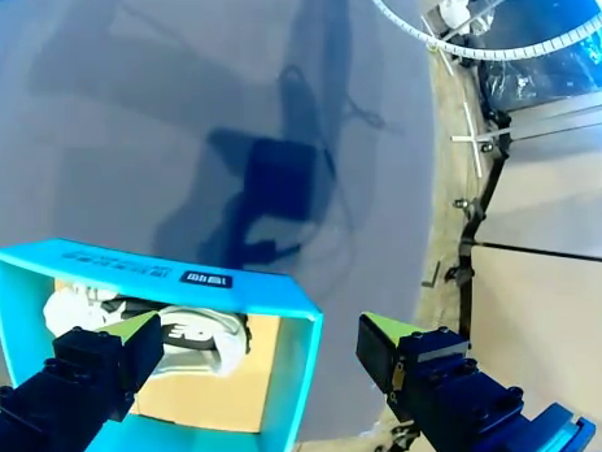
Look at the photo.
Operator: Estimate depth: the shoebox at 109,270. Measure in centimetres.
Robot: It's about 22.7 centimetres away.
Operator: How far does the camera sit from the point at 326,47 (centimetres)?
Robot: It's roughly 37.6 centimetres from the lens.
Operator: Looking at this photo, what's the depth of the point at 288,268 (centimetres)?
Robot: 37.7 centimetres, roughly.
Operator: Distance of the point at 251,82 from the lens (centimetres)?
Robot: The depth is 35.1 centimetres.
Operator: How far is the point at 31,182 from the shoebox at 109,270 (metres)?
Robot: It's about 0.256 metres.
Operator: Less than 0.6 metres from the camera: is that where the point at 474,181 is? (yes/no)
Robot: No
